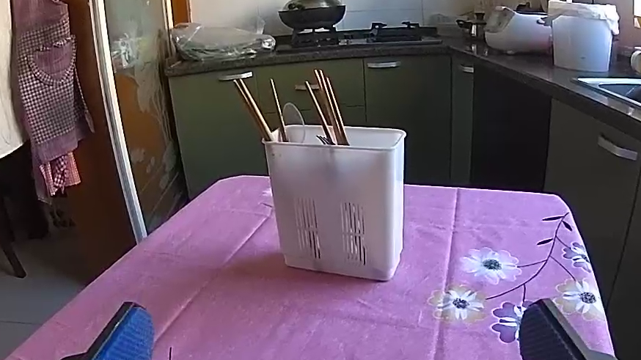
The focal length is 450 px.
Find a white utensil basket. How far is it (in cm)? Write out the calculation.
Pixel: (336, 195)
Endpoints: (273, 201), (402, 204)
Size in pixels = sqrt((402 - 273)**2 + (204 - 201)**2) = 129 px
Real size ~ 14.1 cm
Depth = focal length * real size / size in pixels = 450 * 14.1 / 129 = 49.2 cm
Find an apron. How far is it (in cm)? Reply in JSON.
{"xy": [50, 105], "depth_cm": 128.1}
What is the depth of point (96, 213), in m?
1.542
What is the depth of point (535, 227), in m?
0.571
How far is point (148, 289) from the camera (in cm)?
50.2
